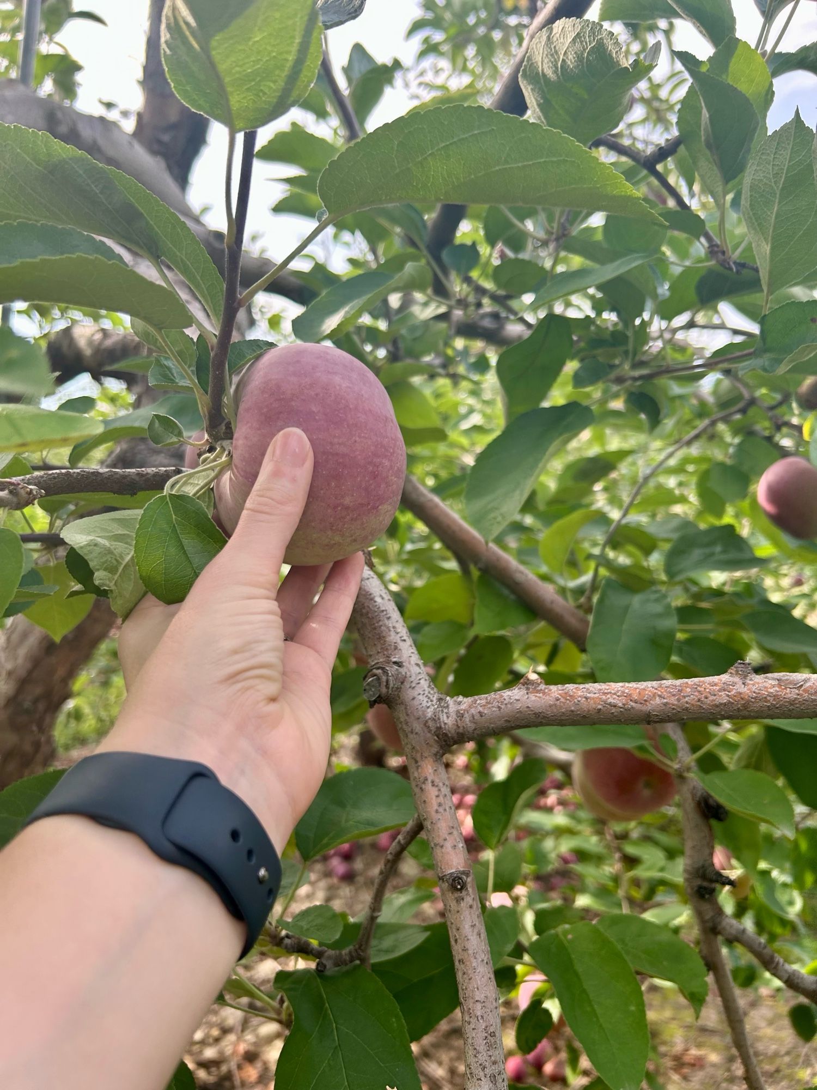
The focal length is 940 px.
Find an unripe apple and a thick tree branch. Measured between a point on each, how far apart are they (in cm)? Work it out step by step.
Unripe apple: pixel (333, 440), depth ≈ 30.8 cm
Thick tree branch: pixel (493, 561), depth ≈ 49.8 cm
Difference in the image plane ≈ 8.2 cm
Depth difference = 49.8 - 30.8 = 19.0 cm
Distance = √(difference in the image plane² + depth difference²) = √(8.2² + 19.0²) = 20.7 cm
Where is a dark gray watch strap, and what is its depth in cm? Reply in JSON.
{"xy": [178, 824], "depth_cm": 24.6}
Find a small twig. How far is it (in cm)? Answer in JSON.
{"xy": [230, 297], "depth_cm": 28.5}
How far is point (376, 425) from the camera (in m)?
0.320
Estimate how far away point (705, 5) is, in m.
0.393
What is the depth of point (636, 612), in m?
0.438
